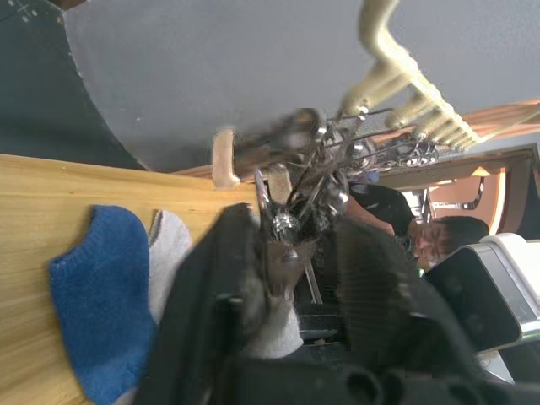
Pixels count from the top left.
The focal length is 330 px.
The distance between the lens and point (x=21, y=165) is 238 millimetres.
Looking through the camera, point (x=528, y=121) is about 444 millimetres away.
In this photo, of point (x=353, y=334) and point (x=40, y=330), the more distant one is point (x=40, y=330).
